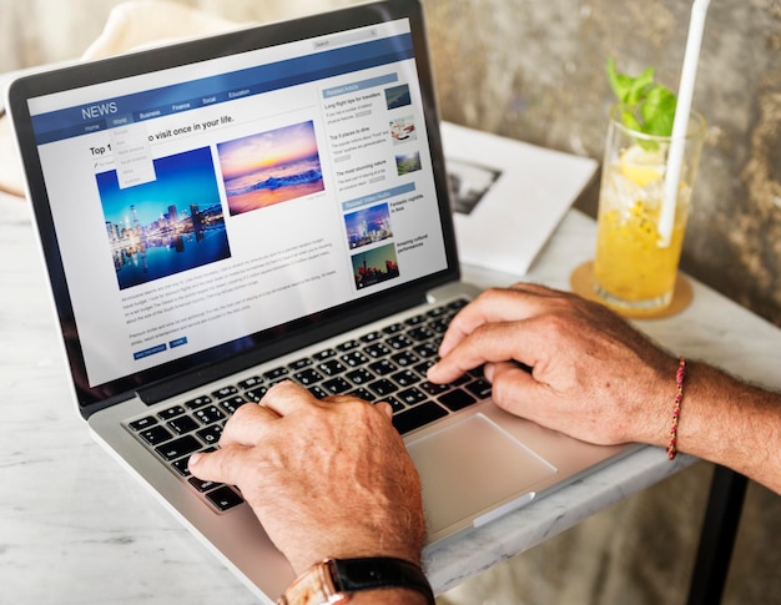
the red string bracelet at (676, 408) distance to camera (m) ... 0.895
viewer distance to the white paper on table at (508, 195) (m) ... 1.166
depth gap the glass of lemonade at (638, 215) vs the point at (31, 114) (m) ... 0.161
the wooden coaster at (668, 311) depth (m) ... 1.050
lens-to-laptop keyboard at (322, 377) distance (m) ... 0.938
estimated 3D distance, the wooden coaster at (668, 311) to the glass of lemonade at (638, 215) (m) ... 0.082
measured distance the point at (611, 31) to the red string bracelet at (676, 408) (m) ... 0.381
